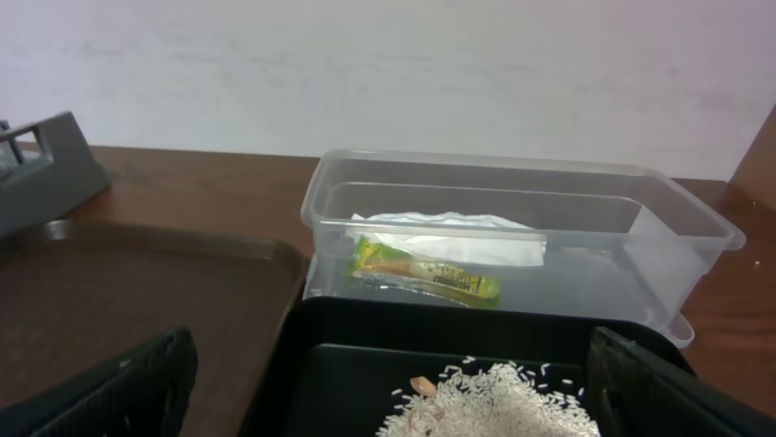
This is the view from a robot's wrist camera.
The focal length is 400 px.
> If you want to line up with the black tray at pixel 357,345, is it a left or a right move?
I'm going with left.
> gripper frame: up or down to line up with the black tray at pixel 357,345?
It's down.
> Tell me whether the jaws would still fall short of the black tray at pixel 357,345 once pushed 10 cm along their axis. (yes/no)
yes
